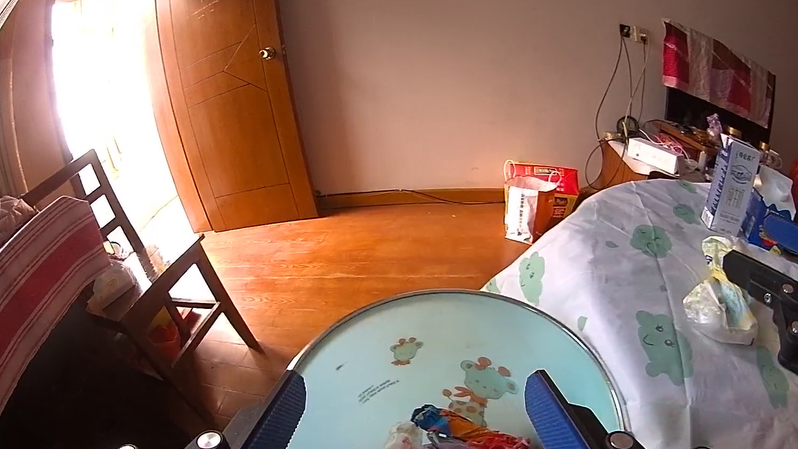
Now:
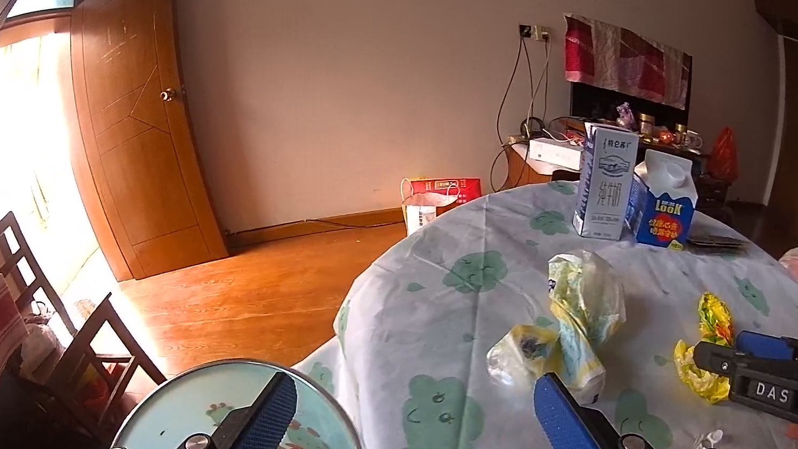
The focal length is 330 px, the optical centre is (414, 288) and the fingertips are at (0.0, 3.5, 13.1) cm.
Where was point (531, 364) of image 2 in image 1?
[722, 306]
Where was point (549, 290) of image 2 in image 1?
[708, 263]
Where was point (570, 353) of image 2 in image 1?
[733, 308]
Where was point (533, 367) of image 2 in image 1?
[723, 309]
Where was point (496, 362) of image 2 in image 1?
[691, 307]
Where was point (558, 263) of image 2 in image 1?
[710, 243]
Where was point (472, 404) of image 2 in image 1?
[681, 335]
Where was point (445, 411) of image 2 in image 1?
[667, 338]
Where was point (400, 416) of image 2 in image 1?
[638, 339]
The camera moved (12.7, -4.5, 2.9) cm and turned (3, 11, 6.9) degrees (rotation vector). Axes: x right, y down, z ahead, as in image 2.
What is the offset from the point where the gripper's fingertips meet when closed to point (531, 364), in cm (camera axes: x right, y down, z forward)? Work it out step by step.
Match in image 1: (722, 306)
Lens distortion: too large to triangulate
Depth by eye ≈ 17.2 cm
Right of the camera ≈ 6.5 cm
Down from the camera ≈ 4.2 cm
From the fingertips = (right, down, depth) − fingertips = (6.5, 4.2, 17.2) − (0.0, 3.5, 13.1) = (6.5, 0.7, 4.1) cm
Would closing now pinch that exact spot? no
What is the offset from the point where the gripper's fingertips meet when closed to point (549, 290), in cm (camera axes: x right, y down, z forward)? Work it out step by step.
Match in image 1: (708, 263)
Lens distortion: too large to triangulate
Depth by eye ≈ 24.5 cm
Right of the camera ≈ 10.7 cm
Down from the camera ≈ 0.2 cm
From the fingertips = (right, down, depth) − fingertips = (10.7, 0.2, 24.5) − (0.0, 3.5, 13.1) = (10.7, -3.3, 11.4) cm
Would closing now pinch that exact spot? no
